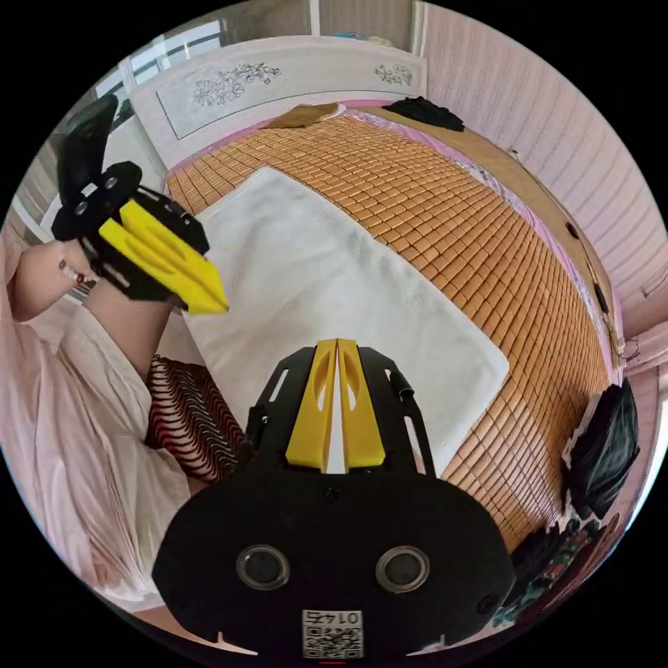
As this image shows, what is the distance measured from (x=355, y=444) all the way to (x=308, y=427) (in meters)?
0.018

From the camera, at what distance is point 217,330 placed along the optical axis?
26.6 centimetres

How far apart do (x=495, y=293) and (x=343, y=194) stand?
15.30 inches

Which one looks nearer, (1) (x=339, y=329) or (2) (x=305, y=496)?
(2) (x=305, y=496)

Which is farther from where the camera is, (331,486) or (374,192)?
(374,192)

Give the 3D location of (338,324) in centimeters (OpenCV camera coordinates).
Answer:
(0.4, -2.2, 27.6)

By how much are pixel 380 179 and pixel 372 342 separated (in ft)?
1.424

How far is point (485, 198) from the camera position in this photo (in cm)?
40.5

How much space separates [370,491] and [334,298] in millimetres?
263

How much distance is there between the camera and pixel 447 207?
374 millimetres

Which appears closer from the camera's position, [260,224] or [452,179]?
[260,224]

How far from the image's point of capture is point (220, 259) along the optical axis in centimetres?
28.6

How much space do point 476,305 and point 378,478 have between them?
36.8cm

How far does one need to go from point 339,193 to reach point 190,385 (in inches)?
20.89

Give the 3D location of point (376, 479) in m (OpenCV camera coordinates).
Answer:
(0.012, 0.040, 0.047)

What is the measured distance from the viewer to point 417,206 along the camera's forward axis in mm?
369

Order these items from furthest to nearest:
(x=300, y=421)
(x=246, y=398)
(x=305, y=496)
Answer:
(x=246, y=398)
(x=300, y=421)
(x=305, y=496)

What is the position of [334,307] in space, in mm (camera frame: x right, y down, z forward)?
(-2, -47, 282)

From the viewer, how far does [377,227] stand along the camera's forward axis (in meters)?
0.342

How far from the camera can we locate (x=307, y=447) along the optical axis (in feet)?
0.204

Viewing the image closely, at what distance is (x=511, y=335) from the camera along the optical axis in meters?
0.286

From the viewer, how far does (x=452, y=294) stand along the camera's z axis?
30.4 cm

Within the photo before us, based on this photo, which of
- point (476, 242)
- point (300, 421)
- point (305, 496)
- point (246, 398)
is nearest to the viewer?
point (305, 496)
